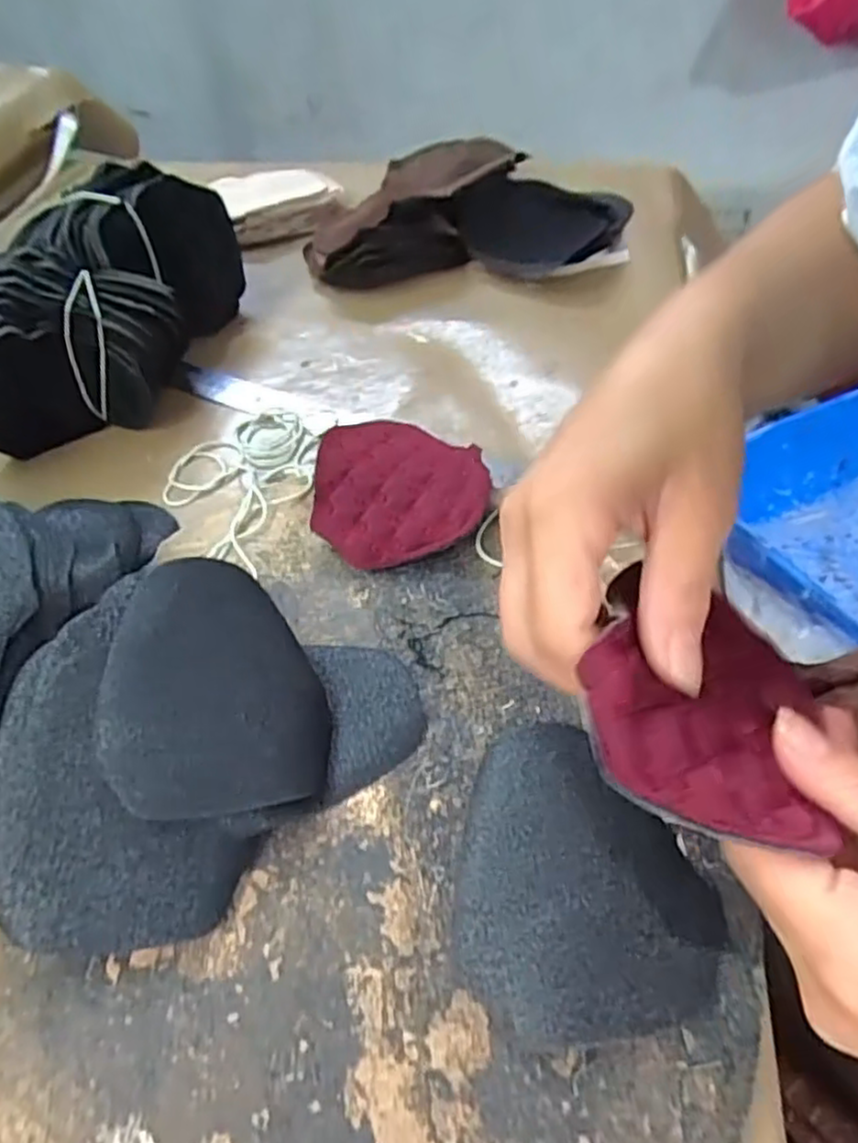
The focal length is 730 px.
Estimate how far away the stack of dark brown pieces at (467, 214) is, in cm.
58.2
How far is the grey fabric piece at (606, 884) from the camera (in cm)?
25.6
